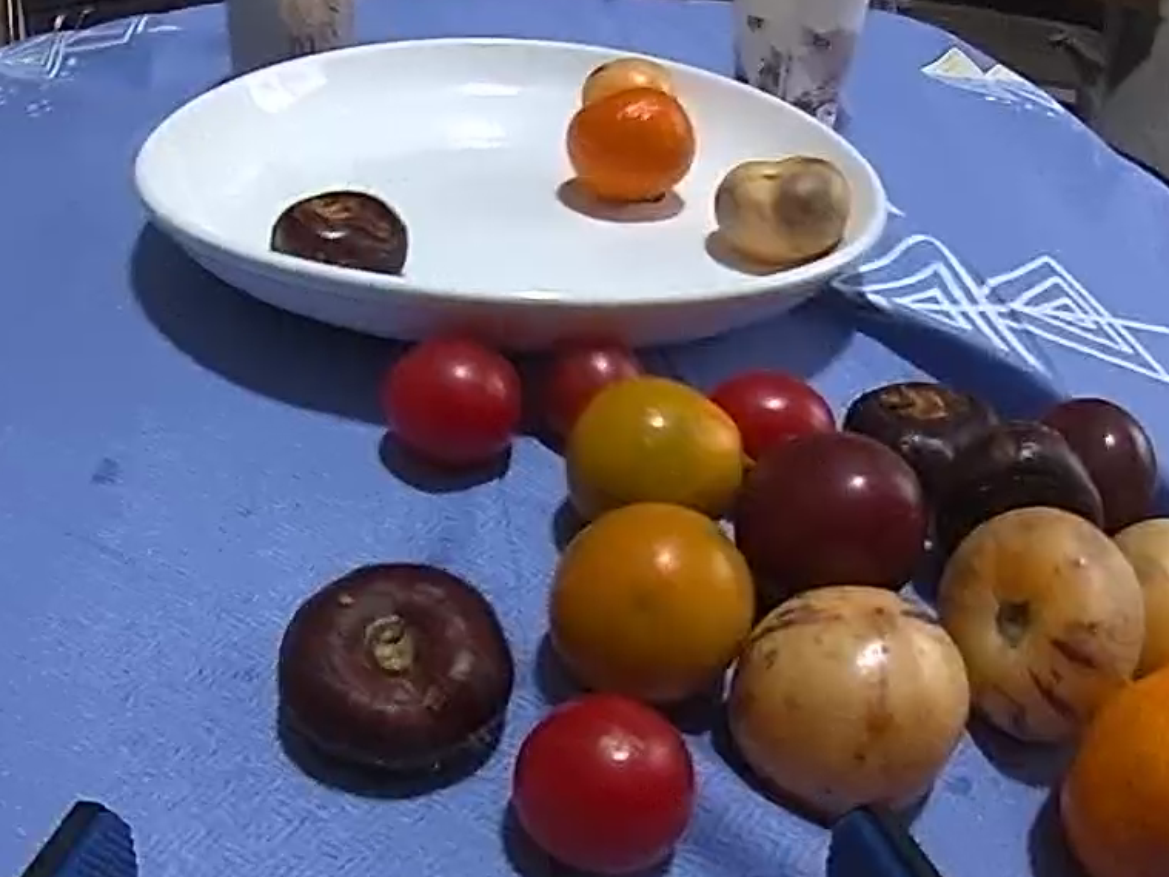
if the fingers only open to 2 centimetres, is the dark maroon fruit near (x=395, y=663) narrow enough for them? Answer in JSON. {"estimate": false}
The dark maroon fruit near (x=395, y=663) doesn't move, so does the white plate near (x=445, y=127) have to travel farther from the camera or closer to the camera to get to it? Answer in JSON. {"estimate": "closer"}
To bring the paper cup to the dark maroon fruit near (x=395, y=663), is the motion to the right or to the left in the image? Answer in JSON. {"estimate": "left"}
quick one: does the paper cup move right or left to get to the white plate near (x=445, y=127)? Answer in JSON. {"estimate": "left"}
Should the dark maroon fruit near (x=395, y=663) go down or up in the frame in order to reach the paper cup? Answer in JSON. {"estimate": "up"}
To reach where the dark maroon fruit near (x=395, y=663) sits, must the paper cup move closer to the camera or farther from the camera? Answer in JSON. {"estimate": "closer"}
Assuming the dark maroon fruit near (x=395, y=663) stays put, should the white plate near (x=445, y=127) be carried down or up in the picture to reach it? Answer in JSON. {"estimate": "down"}
